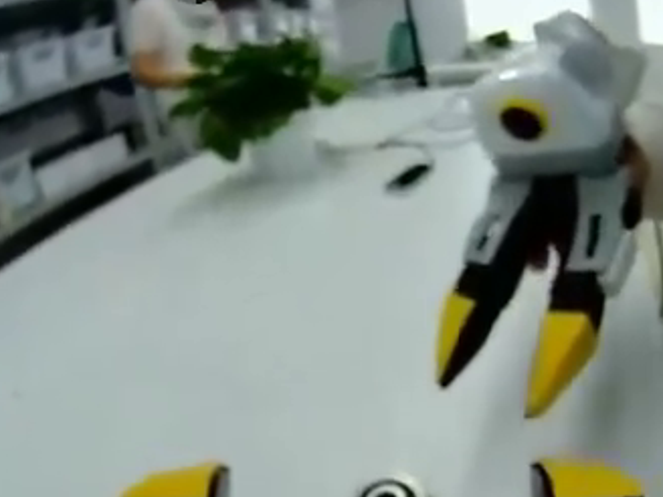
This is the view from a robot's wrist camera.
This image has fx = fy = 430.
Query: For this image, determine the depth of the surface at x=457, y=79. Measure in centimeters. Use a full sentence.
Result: The surface at x=457, y=79 is at a depth of 297.7 centimeters.
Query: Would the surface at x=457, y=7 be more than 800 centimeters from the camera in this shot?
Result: no
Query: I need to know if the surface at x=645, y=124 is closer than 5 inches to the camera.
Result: no
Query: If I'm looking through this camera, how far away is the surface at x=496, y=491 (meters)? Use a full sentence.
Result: The camera sees the surface at x=496, y=491 at a depth of 0.196 meters.
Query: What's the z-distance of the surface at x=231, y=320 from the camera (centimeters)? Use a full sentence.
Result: The camera sees the surface at x=231, y=320 at a depth of 41.8 centimeters.
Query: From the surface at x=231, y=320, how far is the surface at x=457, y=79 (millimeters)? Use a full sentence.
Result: The 3D distance between the surface at x=231, y=320 and the surface at x=457, y=79 comes to 3078 millimeters.
